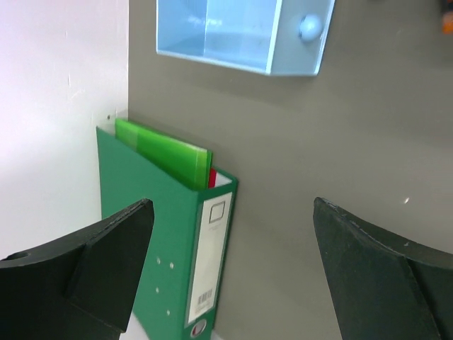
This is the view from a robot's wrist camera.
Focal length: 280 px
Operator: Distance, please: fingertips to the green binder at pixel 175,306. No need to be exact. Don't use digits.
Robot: Twenty-eight centimetres
